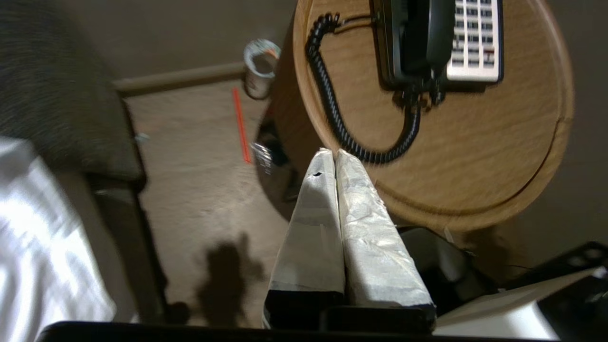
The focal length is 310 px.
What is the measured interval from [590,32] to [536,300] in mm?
842

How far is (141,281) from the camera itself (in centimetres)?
59.4

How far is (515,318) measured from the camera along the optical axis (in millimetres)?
300

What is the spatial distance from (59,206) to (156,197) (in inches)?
22.48

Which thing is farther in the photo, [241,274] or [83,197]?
[241,274]

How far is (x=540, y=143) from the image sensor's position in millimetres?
418

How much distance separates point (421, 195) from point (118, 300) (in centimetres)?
44.8

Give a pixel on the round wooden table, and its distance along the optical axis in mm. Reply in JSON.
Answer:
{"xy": [498, 157], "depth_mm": 397}

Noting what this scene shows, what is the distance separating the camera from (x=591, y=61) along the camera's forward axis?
2.609 feet

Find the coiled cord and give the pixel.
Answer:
(333, 109)

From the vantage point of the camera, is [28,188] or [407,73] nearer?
[28,188]

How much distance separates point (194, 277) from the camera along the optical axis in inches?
32.93

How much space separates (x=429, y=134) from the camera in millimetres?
376

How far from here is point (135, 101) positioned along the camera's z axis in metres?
0.84

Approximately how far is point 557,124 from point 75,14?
0.76 m

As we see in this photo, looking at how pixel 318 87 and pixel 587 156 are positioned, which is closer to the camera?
pixel 318 87

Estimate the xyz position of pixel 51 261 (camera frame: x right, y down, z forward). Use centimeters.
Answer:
(-24.6, 8.2, 28.9)

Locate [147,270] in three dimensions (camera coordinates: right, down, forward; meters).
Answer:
(-0.340, 0.199, 0.641)

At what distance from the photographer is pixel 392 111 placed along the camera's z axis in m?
0.37
